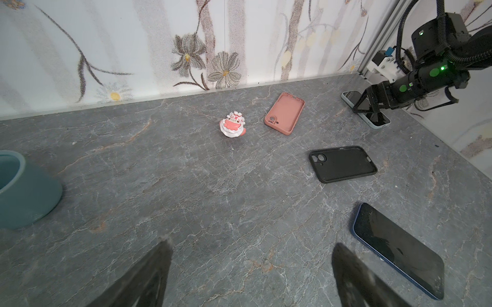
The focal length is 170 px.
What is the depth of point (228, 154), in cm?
36.5
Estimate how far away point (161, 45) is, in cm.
39.7
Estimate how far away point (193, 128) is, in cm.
39.3
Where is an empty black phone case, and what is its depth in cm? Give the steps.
Position in the image: (343, 164)
Edges: (339, 147), (345, 179)
Span in pixels = sqrt((345 - 339)^2 + (179 - 147)^2) = 33 px
Actual span: about 7.8 cm
Distance from the camera = focal length * actual span / span in pixels = 170 * 7.8 / 33 = 40.2 cm
